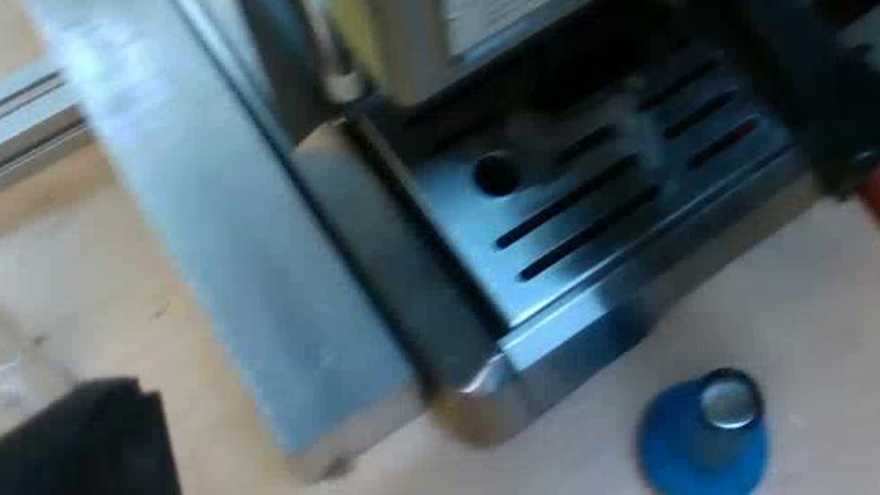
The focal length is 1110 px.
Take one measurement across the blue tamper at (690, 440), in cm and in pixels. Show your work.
Physical span ~ 5.0 cm
Endpoints: (637, 440), (767, 440)
Apparent span = 767 - 637 = 130 px
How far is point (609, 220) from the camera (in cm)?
42.3
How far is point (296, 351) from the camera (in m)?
0.402
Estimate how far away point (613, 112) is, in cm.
44.1
